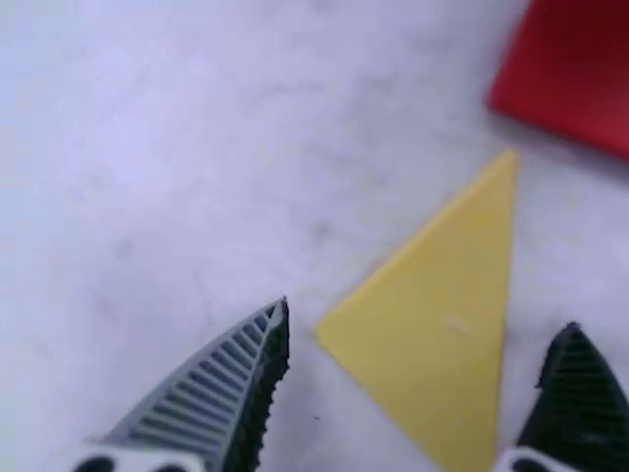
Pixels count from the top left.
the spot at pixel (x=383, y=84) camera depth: 110 mm.
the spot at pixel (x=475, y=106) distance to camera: 107 mm.
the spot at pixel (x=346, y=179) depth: 116 mm.
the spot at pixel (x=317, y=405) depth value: 130 mm.
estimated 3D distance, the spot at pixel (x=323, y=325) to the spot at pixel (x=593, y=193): 75 mm.
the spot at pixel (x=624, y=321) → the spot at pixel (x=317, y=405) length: 83 mm.
